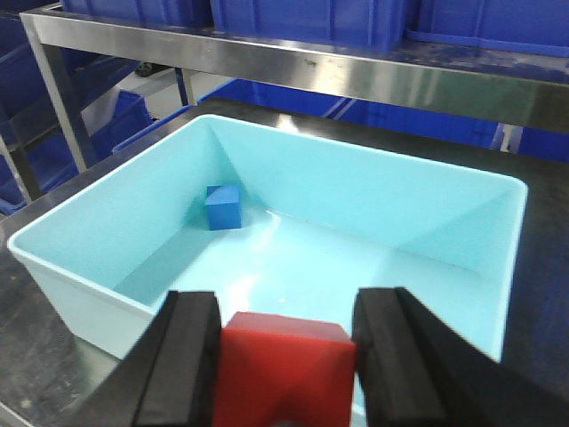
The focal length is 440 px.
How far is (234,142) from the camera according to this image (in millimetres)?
478

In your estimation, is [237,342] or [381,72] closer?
[237,342]

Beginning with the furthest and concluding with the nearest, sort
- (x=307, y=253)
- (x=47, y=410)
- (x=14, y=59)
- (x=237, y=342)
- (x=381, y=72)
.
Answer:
1. (x=14, y=59)
2. (x=381, y=72)
3. (x=307, y=253)
4. (x=47, y=410)
5. (x=237, y=342)

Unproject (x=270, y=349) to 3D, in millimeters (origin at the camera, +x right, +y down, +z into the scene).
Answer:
(-3, 36, 106)

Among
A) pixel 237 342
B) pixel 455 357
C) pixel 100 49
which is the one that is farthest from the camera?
pixel 100 49

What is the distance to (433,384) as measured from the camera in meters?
0.078

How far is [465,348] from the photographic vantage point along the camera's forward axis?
0.275 feet

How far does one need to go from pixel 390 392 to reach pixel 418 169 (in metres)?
0.338

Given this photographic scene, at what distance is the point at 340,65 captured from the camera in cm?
63.0

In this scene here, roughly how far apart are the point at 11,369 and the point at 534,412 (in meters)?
0.396

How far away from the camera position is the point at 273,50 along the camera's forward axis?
67.0 cm

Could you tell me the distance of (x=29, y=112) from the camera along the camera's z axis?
4.005 ft

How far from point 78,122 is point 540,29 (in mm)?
933

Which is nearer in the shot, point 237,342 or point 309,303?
point 237,342

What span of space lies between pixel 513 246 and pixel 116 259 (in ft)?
1.068

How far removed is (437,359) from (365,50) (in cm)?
63.2

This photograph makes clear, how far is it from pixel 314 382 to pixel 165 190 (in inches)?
14.14

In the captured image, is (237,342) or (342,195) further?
(342,195)

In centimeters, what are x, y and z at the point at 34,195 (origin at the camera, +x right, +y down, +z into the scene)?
(-72.3, -1.0, 128.3)

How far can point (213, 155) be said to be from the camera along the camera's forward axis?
48.8 cm

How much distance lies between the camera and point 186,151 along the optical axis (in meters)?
0.457

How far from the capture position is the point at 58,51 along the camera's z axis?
3.071ft

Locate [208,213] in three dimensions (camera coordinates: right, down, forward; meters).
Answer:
(-0.078, 0.015, 0.455)
